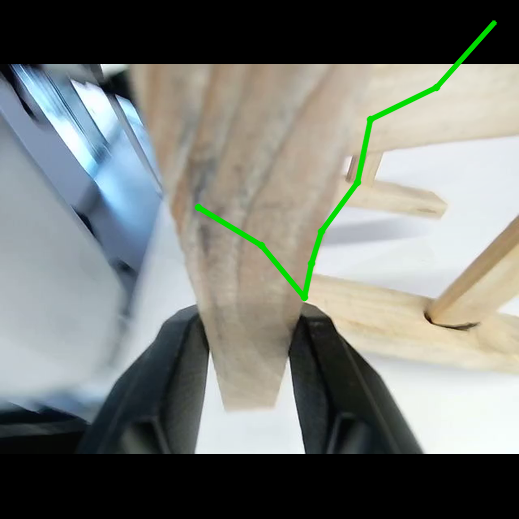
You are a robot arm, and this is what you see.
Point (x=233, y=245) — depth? Somewhere near 0.060 m.
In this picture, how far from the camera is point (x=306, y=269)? Somewhere near 0.064 m.
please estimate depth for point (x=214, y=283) It's about 0.066 m away.
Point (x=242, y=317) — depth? About 0.074 m from the camera.
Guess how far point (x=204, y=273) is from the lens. Depth: 0.064 m.
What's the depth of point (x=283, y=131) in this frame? It's 0.051 m away.
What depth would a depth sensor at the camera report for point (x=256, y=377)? It's 0.100 m away.
